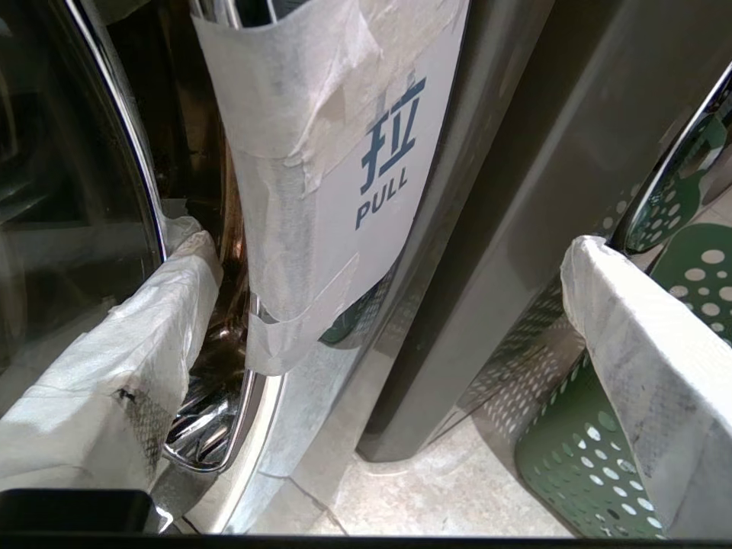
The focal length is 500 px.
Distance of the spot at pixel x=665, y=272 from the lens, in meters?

0.586 m.

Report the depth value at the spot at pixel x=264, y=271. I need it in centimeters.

11.5 cm.

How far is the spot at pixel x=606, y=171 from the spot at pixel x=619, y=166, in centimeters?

1.0 cm.

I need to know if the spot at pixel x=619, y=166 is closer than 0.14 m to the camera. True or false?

False.

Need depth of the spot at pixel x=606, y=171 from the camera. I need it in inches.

10.6 in.

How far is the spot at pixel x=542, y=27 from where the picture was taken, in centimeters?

18.4 cm.

